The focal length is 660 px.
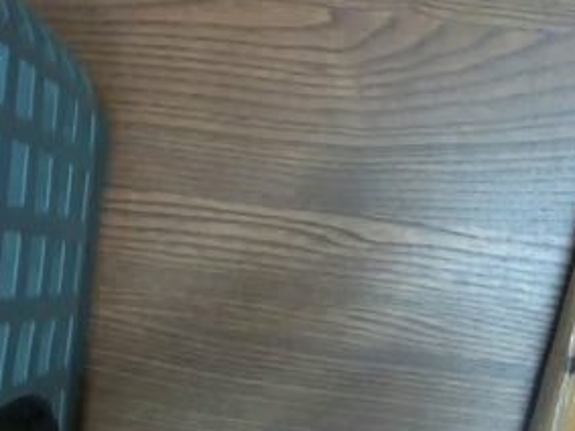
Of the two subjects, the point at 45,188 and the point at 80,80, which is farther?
the point at 80,80

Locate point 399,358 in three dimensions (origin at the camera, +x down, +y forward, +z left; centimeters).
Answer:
(7.9, 35.9, -6.2)

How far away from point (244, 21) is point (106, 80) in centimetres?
8.8

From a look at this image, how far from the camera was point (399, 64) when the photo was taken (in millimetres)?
378

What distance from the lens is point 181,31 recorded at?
402mm

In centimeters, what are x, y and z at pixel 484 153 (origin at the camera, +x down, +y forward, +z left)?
(-3.5, 36.4, -11.2)

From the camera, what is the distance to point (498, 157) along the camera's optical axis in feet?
1.187

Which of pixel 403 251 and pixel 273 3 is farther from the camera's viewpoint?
pixel 273 3

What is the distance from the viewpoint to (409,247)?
36.5 centimetres

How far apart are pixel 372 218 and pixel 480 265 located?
0.066m

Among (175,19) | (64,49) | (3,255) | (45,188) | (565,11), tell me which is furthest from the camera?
(175,19)

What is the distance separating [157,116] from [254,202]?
77 millimetres

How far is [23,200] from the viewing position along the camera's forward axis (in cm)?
28.9

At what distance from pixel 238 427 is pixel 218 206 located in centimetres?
12.3

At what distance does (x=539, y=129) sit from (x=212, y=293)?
0.679ft

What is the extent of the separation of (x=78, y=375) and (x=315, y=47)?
0.225 meters

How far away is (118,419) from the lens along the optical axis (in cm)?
38.2

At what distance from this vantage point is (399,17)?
381 mm

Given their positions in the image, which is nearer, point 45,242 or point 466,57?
point 45,242

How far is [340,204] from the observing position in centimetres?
37.4

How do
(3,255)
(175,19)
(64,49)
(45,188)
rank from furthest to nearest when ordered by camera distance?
1. (175,19)
2. (64,49)
3. (45,188)
4. (3,255)

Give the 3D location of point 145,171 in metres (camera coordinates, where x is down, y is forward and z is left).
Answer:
(-0.025, 0.395, 0.079)

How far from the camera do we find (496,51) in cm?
36.9
